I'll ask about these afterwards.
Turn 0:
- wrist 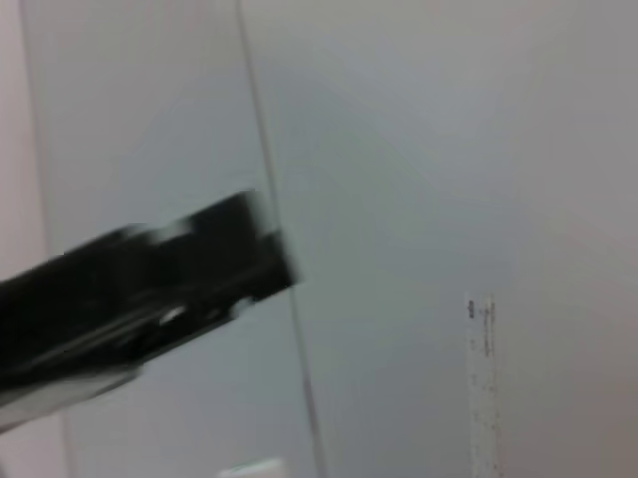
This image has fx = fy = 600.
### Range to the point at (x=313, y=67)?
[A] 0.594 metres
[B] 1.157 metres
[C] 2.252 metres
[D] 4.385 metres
[A]

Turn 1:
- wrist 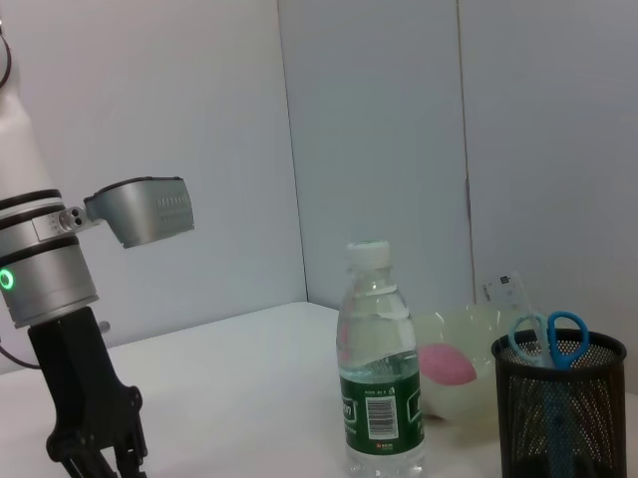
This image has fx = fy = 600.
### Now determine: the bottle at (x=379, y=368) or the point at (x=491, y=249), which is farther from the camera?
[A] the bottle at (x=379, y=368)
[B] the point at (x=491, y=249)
[B]

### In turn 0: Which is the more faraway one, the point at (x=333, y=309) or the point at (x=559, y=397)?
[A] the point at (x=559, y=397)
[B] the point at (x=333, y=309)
[B]

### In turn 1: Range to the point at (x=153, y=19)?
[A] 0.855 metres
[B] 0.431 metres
[A]

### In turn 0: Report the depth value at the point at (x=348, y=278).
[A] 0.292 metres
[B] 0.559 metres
[B]

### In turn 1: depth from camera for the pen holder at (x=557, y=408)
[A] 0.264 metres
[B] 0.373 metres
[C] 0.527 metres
[B]

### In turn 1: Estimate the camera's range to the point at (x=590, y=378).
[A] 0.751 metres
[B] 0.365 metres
[B]

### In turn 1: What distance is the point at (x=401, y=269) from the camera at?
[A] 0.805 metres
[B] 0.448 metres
[A]

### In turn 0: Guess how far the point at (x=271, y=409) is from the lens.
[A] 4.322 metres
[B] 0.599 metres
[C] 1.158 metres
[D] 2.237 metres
[B]

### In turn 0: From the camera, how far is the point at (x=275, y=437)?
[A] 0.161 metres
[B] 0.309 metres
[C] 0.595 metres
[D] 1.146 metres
[C]

